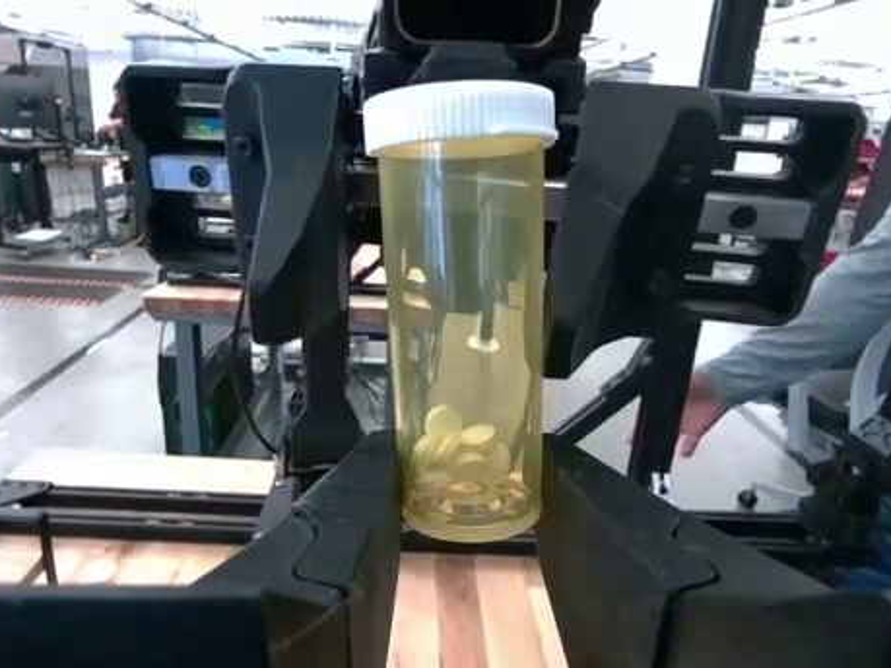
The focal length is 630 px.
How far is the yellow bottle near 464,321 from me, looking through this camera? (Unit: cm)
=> 9.7 centimetres
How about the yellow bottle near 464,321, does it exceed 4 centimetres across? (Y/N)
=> N
